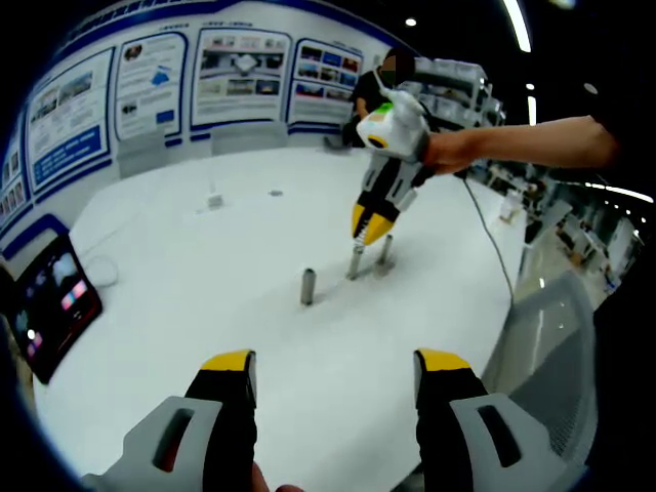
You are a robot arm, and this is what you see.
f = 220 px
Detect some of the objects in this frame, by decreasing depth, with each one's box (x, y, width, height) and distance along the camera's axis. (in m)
1. wall poster: [288, 39, 74, 85], 1.876 m
2. small white box: [436, 97, 27, 26], 1.827 m
3. gray mesh chair: [210, 122, 78, 34], 0.880 m
4. metal cylinder: [346, 245, 18, 36], 0.329 m
5. metal cylinder: [300, 269, 17, 36], 0.252 m

